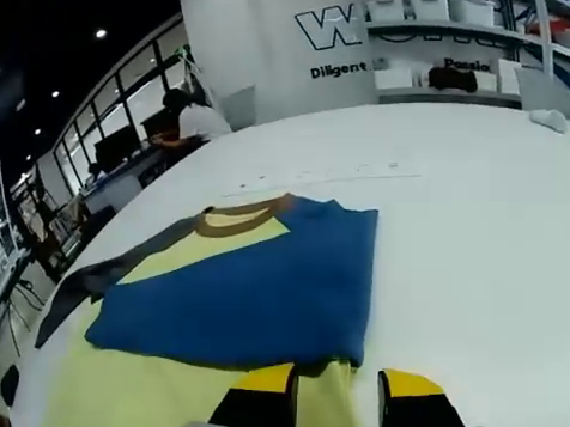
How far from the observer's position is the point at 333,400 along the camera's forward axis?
0.10m

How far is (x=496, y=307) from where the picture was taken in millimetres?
114

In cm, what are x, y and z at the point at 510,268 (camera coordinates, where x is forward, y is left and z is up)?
(13.4, -17.2, -3.6)

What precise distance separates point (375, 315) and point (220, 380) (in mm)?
100

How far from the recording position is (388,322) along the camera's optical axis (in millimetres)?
128

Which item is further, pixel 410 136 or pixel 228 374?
pixel 410 136

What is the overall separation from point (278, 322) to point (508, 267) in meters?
0.18

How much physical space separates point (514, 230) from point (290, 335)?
0.722 ft

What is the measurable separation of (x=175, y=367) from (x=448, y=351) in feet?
0.55

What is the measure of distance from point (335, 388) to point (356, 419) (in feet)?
0.06

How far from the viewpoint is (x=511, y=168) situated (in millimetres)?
257

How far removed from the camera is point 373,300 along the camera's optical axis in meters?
0.14

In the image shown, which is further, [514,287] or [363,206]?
[363,206]

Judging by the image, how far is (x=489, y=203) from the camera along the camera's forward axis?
7.81 inches

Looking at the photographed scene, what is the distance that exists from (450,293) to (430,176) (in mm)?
161

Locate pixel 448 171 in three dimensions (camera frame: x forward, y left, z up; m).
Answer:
(0.255, -0.191, 0.058)

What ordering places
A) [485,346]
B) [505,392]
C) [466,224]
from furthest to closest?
[466,224]
[485,346]
[505,392]

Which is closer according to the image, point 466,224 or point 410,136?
point 466,224

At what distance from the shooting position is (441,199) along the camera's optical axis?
0.21m

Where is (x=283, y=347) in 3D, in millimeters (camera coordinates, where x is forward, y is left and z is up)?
(122, 3, -71)

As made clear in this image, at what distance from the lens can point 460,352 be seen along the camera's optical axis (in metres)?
0.10

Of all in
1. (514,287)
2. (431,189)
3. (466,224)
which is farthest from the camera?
(431,189)

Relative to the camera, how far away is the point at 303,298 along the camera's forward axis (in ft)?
0.47
